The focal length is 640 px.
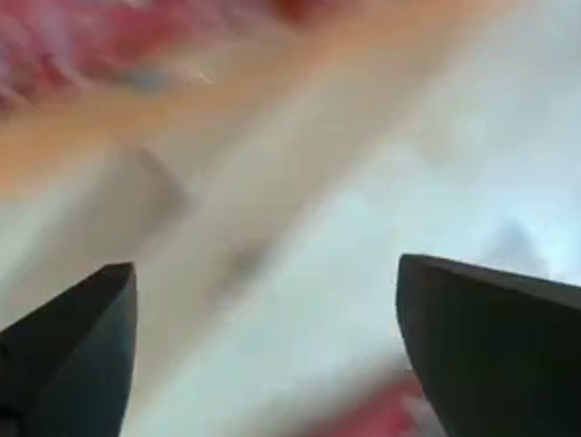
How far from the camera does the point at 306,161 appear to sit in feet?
0.97

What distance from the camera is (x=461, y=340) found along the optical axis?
0.09m

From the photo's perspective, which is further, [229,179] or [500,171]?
[500,171]

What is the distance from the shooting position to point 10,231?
23.1 centimetres

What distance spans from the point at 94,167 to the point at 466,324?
190 millimetres

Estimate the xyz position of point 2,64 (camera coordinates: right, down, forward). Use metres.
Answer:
(-0.105, -0.056, 0.221)

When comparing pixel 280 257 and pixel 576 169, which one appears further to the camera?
pixel 576 169

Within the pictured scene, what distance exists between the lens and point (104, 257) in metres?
0.25

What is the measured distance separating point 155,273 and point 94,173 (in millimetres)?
49

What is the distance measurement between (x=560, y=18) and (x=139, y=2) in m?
0.25

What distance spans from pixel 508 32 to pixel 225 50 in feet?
0.56

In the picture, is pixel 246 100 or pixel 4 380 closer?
pixel 4 380

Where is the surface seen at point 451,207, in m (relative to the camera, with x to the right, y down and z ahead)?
(0.081, -0.006, 0.346)

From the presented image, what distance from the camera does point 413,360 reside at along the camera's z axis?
10.4 cm

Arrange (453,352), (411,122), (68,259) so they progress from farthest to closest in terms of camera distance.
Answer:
1. (411,122)
2. (68,259)
3. (453,352)

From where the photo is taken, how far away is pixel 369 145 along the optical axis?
315mm

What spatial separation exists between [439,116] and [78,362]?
0.29m

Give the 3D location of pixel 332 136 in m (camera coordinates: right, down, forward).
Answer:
(0.018, -0.039, 0.303)

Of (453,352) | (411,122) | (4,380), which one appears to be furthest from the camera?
(411,122)

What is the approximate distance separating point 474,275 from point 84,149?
0.19 m

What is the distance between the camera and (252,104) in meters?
0.28

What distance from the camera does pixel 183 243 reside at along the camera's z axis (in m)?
0.27

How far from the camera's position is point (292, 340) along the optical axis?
1.010 ft
